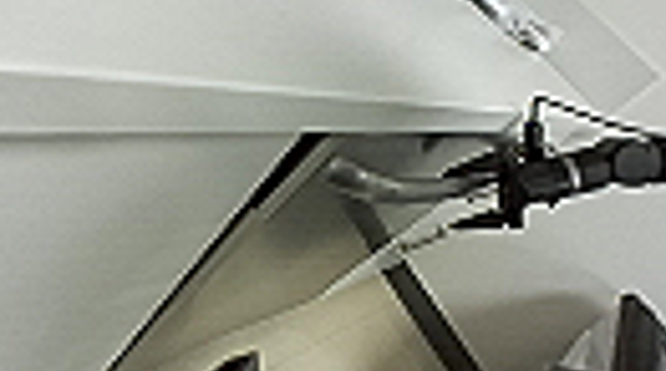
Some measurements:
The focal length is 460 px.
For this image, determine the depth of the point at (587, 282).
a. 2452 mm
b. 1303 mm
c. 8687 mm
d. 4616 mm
b
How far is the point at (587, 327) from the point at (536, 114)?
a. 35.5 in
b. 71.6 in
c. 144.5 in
a
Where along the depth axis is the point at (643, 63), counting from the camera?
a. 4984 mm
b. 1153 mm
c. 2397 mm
b
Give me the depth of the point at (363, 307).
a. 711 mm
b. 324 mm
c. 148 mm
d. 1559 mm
d
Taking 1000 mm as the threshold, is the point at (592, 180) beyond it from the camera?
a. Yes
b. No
b
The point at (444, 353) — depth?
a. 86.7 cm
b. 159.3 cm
b
